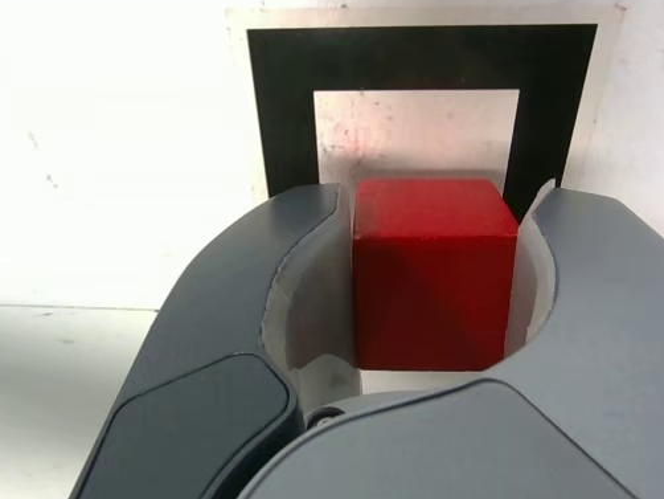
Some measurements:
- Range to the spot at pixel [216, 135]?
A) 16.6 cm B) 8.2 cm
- A
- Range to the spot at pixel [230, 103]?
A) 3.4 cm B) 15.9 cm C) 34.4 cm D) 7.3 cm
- B
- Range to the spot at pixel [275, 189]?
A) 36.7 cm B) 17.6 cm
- B
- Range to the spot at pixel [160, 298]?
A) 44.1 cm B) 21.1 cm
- B
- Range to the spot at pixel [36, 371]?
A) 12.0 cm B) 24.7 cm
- B
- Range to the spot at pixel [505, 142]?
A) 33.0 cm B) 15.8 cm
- B
